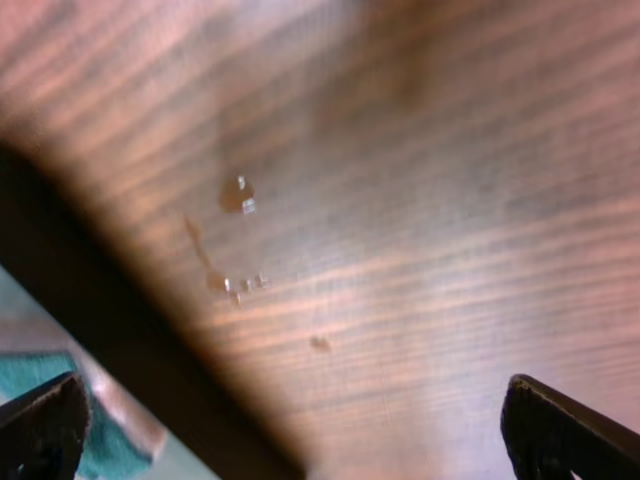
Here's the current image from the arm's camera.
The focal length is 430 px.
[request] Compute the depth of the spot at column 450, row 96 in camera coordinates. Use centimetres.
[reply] The camera is 12.8 cm from the spot at column 450, row 96.
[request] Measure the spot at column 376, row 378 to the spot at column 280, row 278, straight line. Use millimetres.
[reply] Somewhere around 71 mm.
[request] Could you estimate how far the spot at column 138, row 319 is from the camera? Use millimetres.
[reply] That's 174 mm.
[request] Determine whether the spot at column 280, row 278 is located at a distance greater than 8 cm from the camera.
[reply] Yep
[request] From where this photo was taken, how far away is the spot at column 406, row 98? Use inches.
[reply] Roughly 5.1 in.
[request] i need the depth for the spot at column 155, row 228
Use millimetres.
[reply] I'd estimate 161 mm.
